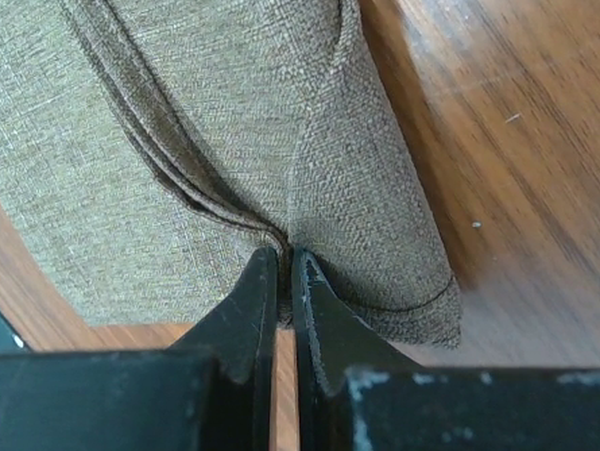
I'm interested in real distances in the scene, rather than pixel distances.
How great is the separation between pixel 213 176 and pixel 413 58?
0.223ft

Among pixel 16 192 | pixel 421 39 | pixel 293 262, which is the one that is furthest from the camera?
pixel 16 192

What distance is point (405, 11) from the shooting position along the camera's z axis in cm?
10.5

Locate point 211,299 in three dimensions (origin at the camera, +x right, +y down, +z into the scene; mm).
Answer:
(-29, 24, 176)

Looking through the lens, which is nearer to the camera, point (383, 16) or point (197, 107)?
point (383, 16)

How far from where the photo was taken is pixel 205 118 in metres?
0.14

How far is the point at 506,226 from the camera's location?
0.393 feet

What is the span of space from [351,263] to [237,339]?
2.07 inches

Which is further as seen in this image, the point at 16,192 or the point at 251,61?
the point at 16,192

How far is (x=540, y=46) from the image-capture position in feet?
0.32

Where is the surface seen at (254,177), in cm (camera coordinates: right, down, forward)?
(-1.3, -1.3, 14.5)

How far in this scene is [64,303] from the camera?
265 mm

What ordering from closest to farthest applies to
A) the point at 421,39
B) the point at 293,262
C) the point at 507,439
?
the point at 507,439 → the point at 421,39 → the point at 293,262

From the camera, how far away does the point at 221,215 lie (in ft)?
0.51

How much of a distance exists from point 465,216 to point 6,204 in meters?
0.17

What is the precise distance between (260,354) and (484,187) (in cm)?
6.6

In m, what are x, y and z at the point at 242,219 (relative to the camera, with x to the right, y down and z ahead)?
(-0.017, -0.002, 0.151)

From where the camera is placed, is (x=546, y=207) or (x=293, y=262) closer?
(x=546, y=207)

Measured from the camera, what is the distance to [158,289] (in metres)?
0.19

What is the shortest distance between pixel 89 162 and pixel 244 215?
5.9 centimetres

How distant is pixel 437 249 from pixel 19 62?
0.456 ft

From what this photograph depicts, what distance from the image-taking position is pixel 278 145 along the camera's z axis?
0.435 ft

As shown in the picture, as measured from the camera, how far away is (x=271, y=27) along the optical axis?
113 mm
